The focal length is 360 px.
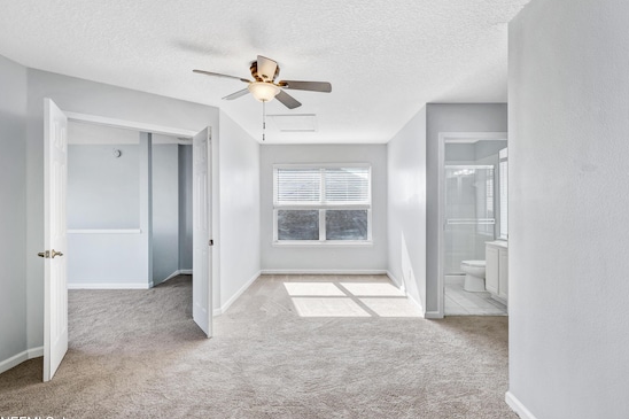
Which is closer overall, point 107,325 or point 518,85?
point 518,85

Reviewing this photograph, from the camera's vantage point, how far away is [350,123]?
16.8 ft

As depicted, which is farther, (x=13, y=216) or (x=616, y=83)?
(x=13, y=216)

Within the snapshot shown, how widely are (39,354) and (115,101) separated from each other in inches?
94.6

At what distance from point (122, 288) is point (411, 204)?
457 centimetres

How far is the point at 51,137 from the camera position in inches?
108

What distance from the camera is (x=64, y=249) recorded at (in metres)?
3.20

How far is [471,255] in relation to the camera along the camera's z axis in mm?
5972

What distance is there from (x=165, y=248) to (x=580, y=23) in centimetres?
662

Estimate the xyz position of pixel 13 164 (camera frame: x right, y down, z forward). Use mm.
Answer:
(-2501, -375, 3040)

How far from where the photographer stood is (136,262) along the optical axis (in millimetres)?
5716

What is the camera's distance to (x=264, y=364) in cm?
303

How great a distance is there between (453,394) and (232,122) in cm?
404

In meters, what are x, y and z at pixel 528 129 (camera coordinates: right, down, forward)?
(1.29, -0.48, 2.12)

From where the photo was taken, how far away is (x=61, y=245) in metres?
3.10

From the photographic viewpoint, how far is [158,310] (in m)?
4.60

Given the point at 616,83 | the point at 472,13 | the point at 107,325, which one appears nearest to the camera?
the point at 616,83

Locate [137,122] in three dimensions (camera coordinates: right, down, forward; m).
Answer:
(-1.83, -0.90, 3.73)

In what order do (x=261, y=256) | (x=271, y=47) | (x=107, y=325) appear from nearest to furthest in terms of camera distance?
(x=271, y=47) < (x=107, y=325) < (x=261, y=256)

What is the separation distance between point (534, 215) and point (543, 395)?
1008mm

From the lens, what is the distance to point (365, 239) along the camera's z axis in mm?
6935

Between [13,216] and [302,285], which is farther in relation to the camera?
[302,285]

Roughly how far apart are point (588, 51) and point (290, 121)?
377 centimetres
